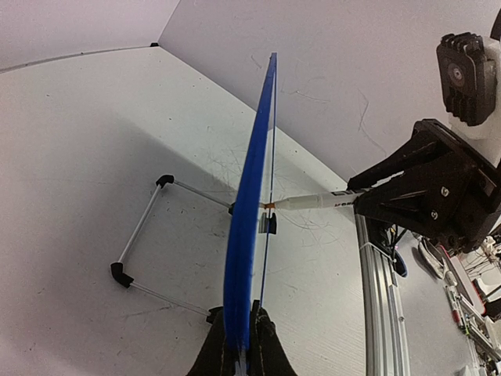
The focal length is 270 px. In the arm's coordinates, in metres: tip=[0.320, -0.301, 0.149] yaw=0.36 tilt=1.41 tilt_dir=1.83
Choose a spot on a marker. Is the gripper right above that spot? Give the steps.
Marker: pixel (338, 199)
Where the gripper would land: (151, 374)
Error right in the image ≈ 0.056 m
Error up in the image ≈ 0.080 m
Image right, in the arm's axes = (cos(yaw), sin(yaw)) = (cos(0.36), sin(0.36)) = (0.936, 0.352)
Image up, in the arm's axes = (-sin(yaw), cos(yaw)) = (-0.352, 0.936)
Move = error right × image right + error up × image up = 0.056 × (0.936, 0.352) + 0.080 × (-0.352, 0.936) = (0.024, 0.095) m
Target = tip + move = (0.320, -0.301) + (0.024, 0.095) = (0.344, -0.206) m
Distance to move = √(0.024² + 0.095²) = 0.098 m
Lined up (within 0.02 m)? 0.098 ≥ 0.02, so no
